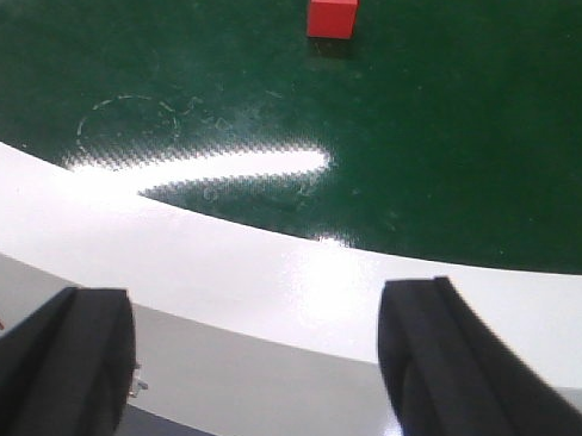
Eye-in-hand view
[request] Tell me which of the spot at pixel (220, 2) and the spot at pixel (7, 184) is more distant from the lens. Use a full sentence.
[reply] Of the spot at pixel (220, 2) and the spot at pixel (7, 184), the one with the larger depth is the spot at pixel (220, 2).
[request] What distance is the spot at pixel (153, 179) from the camera at, in centimeters? Use a full sentence.
[reply] The camera sees the spot at pixel (153, 179) at a depth of 37 cm.
[request] What's the camera depth reading for the spot at pixel (518, 267), in centimeters? Use a full sentence.
[reply] The z-distance from the camera to the spot at pixel (518, 267) is 36 cm.
[request] Identify whichever of the spot at pixel (469, 105) and the spot at pixel (35, 340) lies farther from the camera. Use a full sentence.
[reply] Between the spot at pixel (469, 105) and the spot at pixel (35, 340), the more distant from the lens is the spot at pixel (469, 105).
